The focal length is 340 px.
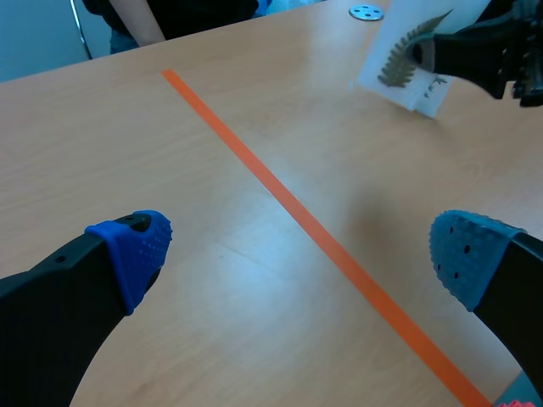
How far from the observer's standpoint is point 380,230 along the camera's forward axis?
364 mm

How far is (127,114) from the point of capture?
1.504ft

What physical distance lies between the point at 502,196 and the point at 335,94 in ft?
0.881

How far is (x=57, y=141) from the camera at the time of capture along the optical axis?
16.56 inches

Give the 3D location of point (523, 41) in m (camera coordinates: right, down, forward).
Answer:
(0.159, -0.108, 0.211)

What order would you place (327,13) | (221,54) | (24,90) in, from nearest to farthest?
(24,90), (221,54), (327,13)

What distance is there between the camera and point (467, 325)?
0.998 feet

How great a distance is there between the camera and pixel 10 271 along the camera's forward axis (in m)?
0.313

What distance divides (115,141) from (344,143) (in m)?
0.298

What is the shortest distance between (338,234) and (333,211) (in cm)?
3.1

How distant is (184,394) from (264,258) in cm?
13.7

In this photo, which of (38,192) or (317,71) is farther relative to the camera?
(317,71)

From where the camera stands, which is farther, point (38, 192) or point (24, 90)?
point (24, 90)

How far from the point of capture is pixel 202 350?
0.280 metres

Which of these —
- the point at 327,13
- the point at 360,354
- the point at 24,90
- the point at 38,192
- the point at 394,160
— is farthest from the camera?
the point at 327,13

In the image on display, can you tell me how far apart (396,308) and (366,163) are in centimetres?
19.1

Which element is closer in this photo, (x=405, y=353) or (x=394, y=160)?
(x=405, y=353)

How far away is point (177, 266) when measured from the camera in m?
0.325

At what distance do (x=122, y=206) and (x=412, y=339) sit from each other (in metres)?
0.321

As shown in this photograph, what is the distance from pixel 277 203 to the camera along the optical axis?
379 millimetres

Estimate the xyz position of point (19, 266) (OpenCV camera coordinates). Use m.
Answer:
(-0.244, 0.054, 0.317)

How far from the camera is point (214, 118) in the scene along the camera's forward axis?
1.517 ft

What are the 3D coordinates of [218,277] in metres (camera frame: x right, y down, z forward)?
(-0.054, 0.065, 0.320)
